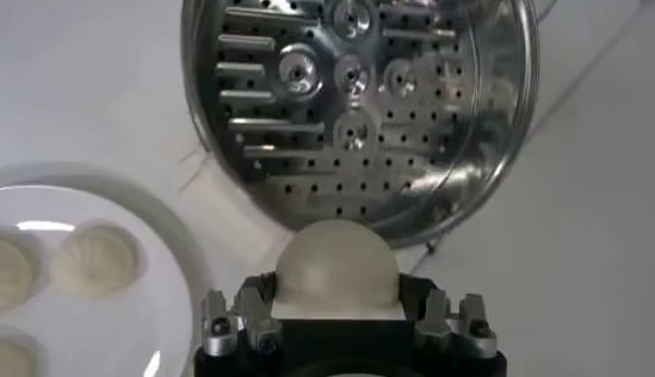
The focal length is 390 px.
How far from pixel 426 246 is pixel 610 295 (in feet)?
1.289

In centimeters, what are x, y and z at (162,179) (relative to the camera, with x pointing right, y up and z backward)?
(-19.5, 1.1, -45.7)

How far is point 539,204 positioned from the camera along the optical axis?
632 mm

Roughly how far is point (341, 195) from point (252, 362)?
241 mm

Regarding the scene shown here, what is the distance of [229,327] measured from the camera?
15.0cm

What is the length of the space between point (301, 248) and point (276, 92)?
168 millimetres

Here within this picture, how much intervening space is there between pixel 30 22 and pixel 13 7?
19 millimetres

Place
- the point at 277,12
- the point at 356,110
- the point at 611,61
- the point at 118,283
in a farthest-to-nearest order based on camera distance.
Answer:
the point at 611,61, the point at 118,283, the point at 356,110, the point at 277,12

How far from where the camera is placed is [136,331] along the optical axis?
45.5 cm

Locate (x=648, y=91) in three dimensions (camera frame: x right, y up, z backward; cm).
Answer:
(55.9, 16.9, -68.9)

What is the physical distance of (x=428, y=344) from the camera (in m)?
0.145

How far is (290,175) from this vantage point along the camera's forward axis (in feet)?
1.167

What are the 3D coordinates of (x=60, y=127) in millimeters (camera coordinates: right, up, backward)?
(-294, 68, -420)

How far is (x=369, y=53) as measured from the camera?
37.0 centimetres

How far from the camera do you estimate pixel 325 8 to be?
352mm

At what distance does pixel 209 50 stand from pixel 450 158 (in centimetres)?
24.9

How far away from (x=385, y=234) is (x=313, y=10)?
8.20 inches

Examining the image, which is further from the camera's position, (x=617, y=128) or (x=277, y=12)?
(x=617, y=128)

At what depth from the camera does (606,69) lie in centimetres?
65.5

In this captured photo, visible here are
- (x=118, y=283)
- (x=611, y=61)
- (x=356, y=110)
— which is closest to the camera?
(x=356, y=110)

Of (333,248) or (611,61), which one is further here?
(611,61)

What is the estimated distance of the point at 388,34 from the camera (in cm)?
37.4

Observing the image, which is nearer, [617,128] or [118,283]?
[118,283]
